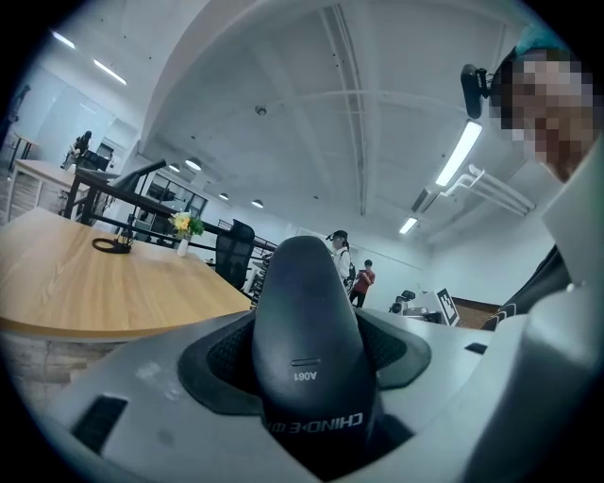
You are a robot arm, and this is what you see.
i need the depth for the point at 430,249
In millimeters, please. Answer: 4111 millimeters
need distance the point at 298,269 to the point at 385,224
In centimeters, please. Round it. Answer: 550 centimeters
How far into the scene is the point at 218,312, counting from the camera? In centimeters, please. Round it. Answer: 48 centimeters
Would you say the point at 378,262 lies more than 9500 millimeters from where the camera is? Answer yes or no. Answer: no
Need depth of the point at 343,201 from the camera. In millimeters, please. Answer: 4699 millimeters
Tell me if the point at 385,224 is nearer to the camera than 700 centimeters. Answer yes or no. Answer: yes
